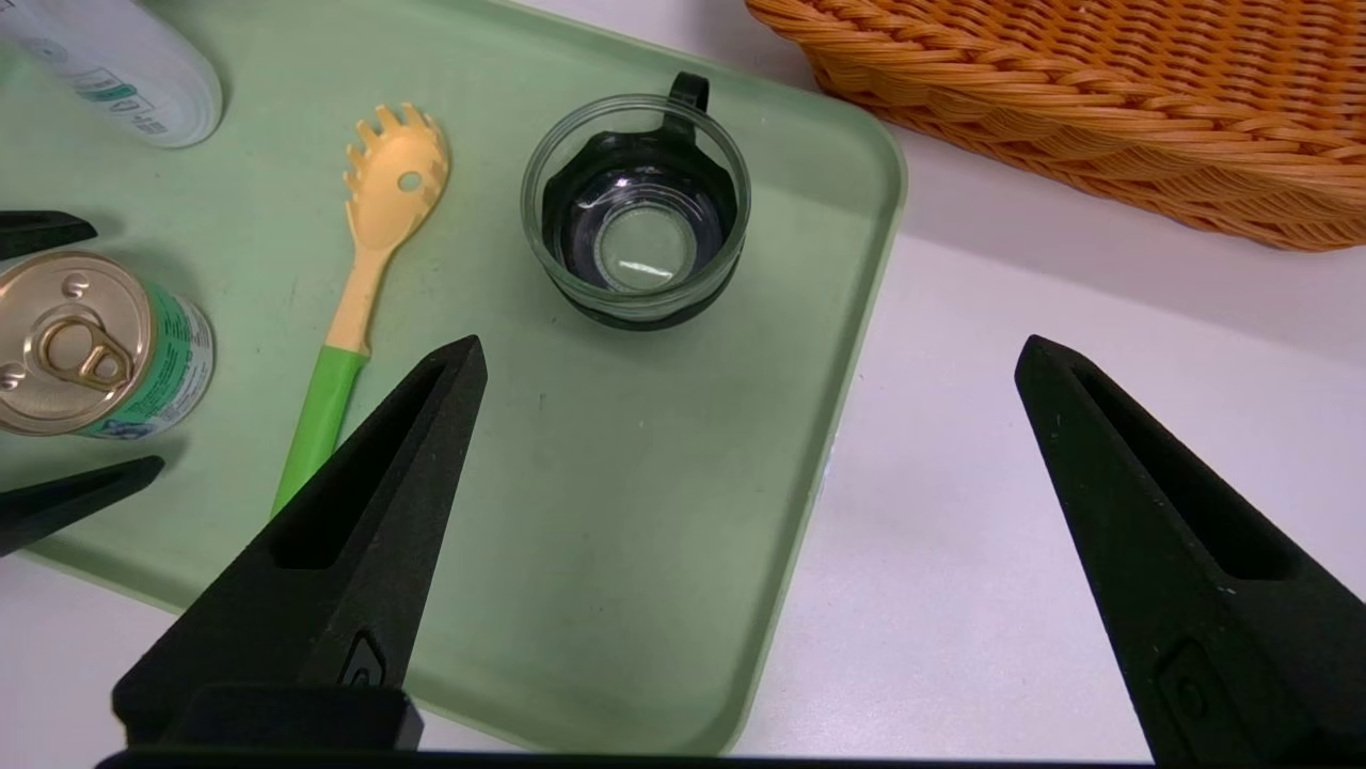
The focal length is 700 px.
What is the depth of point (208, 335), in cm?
26.8
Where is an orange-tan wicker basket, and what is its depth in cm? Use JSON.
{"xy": [1174, 103], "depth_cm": 19.5}
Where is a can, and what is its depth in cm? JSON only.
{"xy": [107, 343], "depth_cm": 23.6}
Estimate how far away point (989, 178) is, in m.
0.287
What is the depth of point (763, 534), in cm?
25.8
